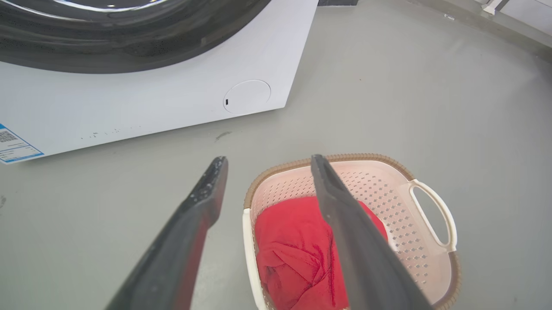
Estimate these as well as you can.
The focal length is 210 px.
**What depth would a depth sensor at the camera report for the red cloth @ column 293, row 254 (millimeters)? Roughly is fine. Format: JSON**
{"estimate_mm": 364}

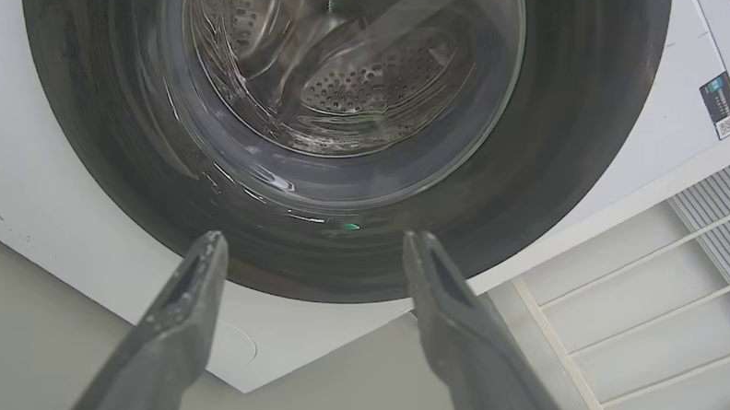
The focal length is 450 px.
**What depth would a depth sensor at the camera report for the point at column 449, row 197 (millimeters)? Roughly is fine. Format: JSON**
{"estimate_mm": 445}

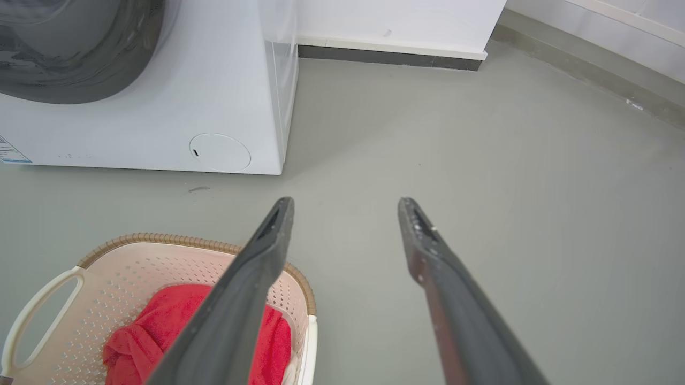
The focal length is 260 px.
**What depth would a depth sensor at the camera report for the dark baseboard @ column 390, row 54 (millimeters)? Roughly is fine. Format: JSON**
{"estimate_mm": 969}

